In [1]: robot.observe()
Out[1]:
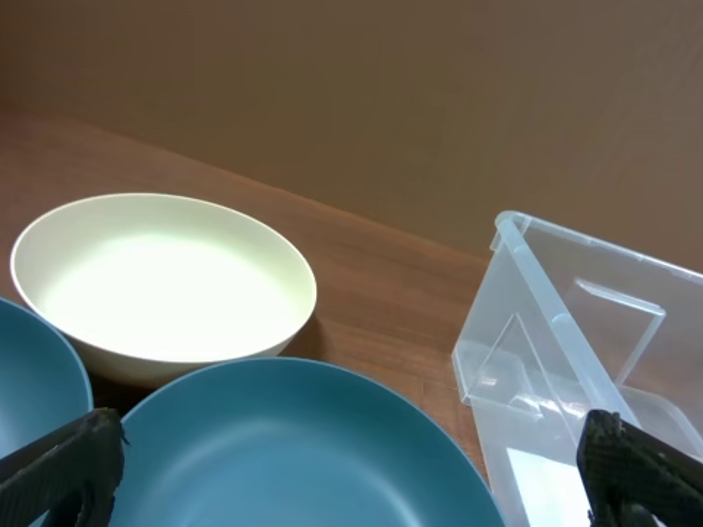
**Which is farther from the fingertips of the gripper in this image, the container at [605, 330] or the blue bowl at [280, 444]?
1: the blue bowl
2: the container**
2

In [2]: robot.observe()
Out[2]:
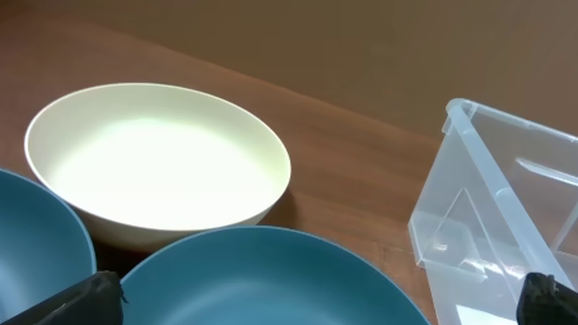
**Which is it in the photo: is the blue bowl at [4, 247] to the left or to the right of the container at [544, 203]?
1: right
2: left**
2

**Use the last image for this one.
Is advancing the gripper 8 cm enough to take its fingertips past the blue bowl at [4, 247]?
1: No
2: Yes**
1

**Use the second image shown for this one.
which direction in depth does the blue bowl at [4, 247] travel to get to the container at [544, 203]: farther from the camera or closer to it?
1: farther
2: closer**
1

